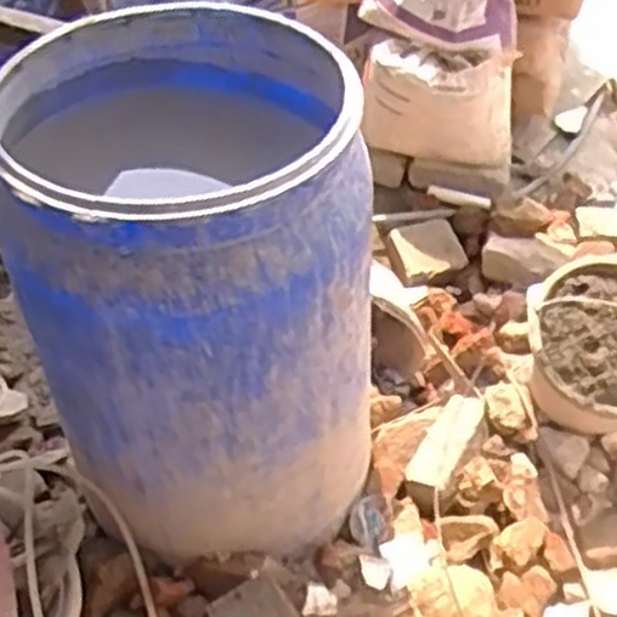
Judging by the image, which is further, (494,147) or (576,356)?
(494,147)

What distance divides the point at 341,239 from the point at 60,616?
637mm

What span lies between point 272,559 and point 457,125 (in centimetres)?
102.3

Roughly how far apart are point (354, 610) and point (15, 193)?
754mm

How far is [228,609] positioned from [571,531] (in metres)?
0.573

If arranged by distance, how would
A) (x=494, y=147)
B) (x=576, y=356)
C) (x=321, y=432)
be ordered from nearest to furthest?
(x=321, y=432)
(x=576, y=356)
(x=494, y=147)

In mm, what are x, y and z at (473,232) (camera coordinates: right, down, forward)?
(361, -167, 2002)

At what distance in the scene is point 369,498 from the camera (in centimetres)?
146.5

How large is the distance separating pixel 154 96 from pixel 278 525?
0.637m

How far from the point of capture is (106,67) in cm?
125.1

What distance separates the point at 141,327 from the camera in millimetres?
1014

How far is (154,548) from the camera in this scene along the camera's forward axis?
4.370 ft

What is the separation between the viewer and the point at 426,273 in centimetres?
193.0

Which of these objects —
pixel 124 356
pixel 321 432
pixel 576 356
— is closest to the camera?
pixel 124 356

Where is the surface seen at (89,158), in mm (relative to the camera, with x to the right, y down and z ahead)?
(-314, -215, 1315)

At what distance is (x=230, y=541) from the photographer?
1.306 m

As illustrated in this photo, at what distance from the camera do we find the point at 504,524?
1.492 m

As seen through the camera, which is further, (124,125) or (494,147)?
(494,147)

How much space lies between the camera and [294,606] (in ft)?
4.155

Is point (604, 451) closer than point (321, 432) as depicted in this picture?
No

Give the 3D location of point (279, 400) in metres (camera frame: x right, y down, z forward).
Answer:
(-0.035, 0.114, 1.141)

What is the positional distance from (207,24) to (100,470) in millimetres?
624

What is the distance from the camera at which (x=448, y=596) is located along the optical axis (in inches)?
53.59
